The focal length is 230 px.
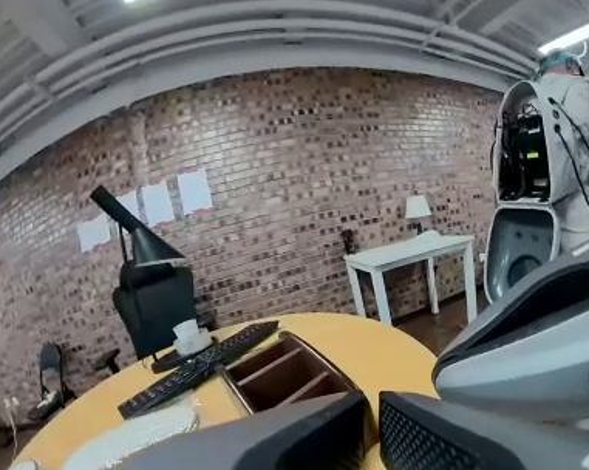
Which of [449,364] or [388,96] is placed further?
[388,96]

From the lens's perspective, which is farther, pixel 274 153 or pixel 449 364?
pixel 274 153

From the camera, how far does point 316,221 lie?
1867 mm

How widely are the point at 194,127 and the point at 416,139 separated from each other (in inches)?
74.34

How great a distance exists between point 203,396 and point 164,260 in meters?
0.410

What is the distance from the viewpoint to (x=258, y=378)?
0.784 ft

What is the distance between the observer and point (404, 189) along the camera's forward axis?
1.938 m

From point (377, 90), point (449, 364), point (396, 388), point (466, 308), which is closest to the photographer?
point (449, 364)

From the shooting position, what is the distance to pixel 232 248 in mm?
1818

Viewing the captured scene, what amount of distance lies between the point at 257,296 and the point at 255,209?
2.148 feet

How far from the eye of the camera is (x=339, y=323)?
1.877 feet

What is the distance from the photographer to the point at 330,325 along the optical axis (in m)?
0.581

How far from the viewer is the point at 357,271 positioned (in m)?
1.845

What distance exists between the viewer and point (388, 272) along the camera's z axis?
6.185ft

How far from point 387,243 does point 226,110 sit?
5.579ft

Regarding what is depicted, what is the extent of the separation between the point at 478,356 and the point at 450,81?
311.8 cm

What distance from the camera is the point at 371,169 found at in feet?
6.298

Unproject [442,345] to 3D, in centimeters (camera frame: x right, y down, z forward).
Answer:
(104.8, 79.5, 132.3)

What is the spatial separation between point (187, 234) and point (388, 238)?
5.261 ft

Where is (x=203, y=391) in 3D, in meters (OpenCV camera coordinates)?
(-0.208, 0.308, 0.427)

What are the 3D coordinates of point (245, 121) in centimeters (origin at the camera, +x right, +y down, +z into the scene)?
(-41.0, -88.3, 185.9)

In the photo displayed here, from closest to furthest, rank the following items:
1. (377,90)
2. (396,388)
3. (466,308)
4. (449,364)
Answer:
1. (449,364)
2. (396,388)
3. (466,308)
4. (377,90)

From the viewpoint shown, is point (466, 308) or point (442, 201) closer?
point (466, 308)
